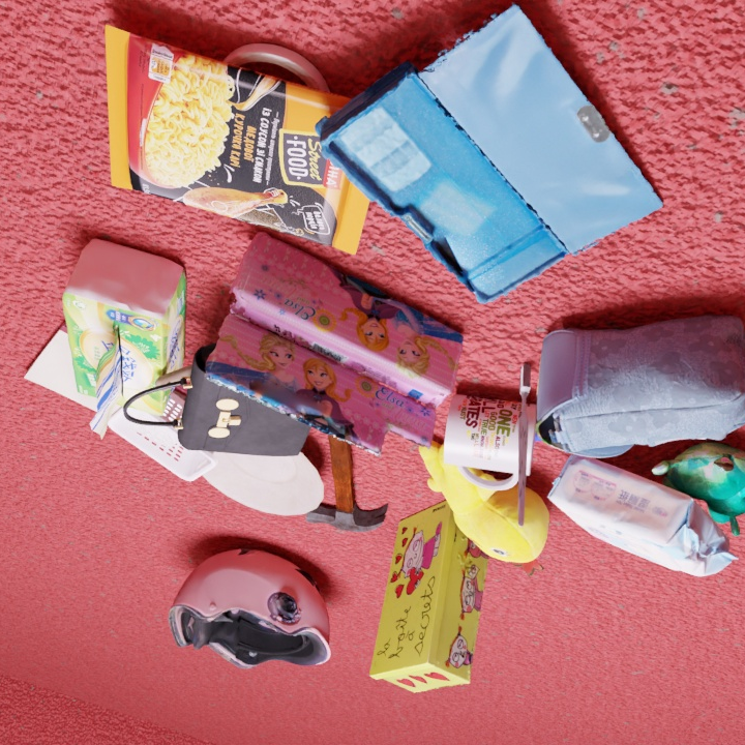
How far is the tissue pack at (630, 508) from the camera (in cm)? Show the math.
Edges: (553, 484), (736, 558)
Real size ≈ 21.2 cm
Apparent size = √((736 − 553)² + (558 − 484)²) = 197 px
Focal length ≈ 950 px
Depth = focal length × real size / apparent size = 950 × 21.2 / 197 = 102.2 cm
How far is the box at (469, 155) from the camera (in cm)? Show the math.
Edges: (405, 63), (550, 267)
Real size ≈ 19.1 cm
Apparent size = √((550 − 405)² + (267 − 63)²) = 250 px
Depth = focal length × real size / apparent size = 950 × 19.1 / 250 = 72.6 cm
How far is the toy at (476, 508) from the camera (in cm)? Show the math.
Edges: (418, 451), (549, 516)
Real size ≈ 17.1 cm
Apparent size = √((549 − 418)² + (516 − 451)²) = 146 px
Depth = focal length × real size / apparent size = 950 × 17.1 / 146 = 111.3 cm
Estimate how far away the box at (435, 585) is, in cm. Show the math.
Edges: (444, 501), (414, 692)
Real size ≈ 24.5 cm
Apparent size = √((444 − 414)² + (692 − 501)²) = 193 px
Depth = focal length × real size / apparent size = 950 × 24.5 / 193 = 120.6 cm
